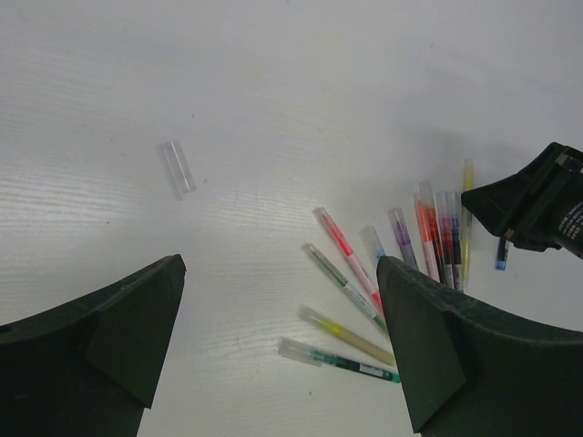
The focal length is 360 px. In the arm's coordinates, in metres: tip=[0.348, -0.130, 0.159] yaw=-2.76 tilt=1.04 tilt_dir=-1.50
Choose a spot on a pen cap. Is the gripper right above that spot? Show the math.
Pen cap: pixel (292, 350)
Spot straight below the gripper: (202, 257)
Gap right in the image ≈ 0.080 m
Gap up in the image ≈ -0.083 m
Image right, in the arm's axes = (cos(yaw), sin(yaw)) = (cos(-2.76), sin(-2.76)) = (-0.928, -0.372)
Image up, in the arm's axes = (-sin(yaw), cos(yaw)) = (0.372, -0.928)
Move = gap right × image right + gap up × image up = 0.080 × (-0.928, -0.372) + (-0.083) × (0.372, -0.928) = (-0.105, 0.047) m
Target = tip + move = (0.348, -0.130) + (-0.105, 0.047) = (0.243, -0.083) m
Distance to move = √((-0.105)² + 0.047²) = 0.115 m
Lined up (within 0.02 m)? 0.115 ≥ 0.02, so no
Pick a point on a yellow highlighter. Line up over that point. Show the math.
Yellow highlighter: pixel (308, 314)
Spot straight below the gripper: (202, 257)
Gap right in the image ≈ 0.095 m
Gap up in the image ≈ -0.053 m
Image right, in the arm's axes = (cos(yaw), sin(yaw)) = (cos(-2.76), sin(-2.76)) = (-0.928, -0.372)
Image up, in the arm's axes = (-sin(yaw), cos(yaw)) = (0.372, -0.928)
Move = gap right × image right + gap up × image up = 0.095 × (-0.928, -0.372) + (-0.053) × (0.372, -0.928) = (-0.108, 0.014) m
Target = tip + move = (0.348, -0.130) + (-0.108, 0.014) = (0.240, -0.116) m
Distance to move = √((-0.108)² + 0.014²) = 0.109 m
Lined up before moving (within 0.02 m)? 0.109 ≥ 0.02, so no
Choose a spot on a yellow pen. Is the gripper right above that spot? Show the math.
Yellow pen: pixel (468, 164)
Spot straight below the gripper: (202, 257)
Gap right in the image ≈ 0.312 m
Gap up in the image ≈ 0.104 m
Image right, in the arm's axes = (cos(yaw), sin(yaw)) = (cos(-2.76), sin(-2.76)) = (-0.928, -0.372)
Image up, in the arm's axes = (-sin(yaw), cos(yaw)) = (0.372, -0.928)
Move = gap right × image right + gap up × image up = 0.312 × (-0.928, -0.372) + 0.104 × (0.372, -0.928) = (-0.251, -0.213) m
Target = tip + move = (0.348, -0.130) + (-0.251, -0.213) = (0.097, -0.343) m
Distance to move = √((-0.251)² + (-0.213)²) = 0.329 m
Lined up (within 0.02 m)? 0.329 ≥ 0.02, so no
